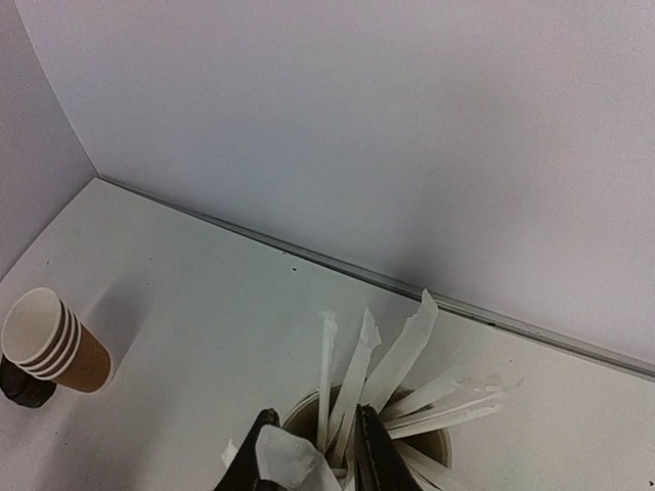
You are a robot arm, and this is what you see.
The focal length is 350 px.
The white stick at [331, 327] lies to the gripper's right.
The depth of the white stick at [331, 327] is 37.8 cm.
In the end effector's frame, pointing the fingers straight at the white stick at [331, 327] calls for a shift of 1.5 cm right and 16.0 cm down.
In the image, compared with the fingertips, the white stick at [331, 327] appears higher.
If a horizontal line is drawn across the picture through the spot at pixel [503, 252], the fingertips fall below it.
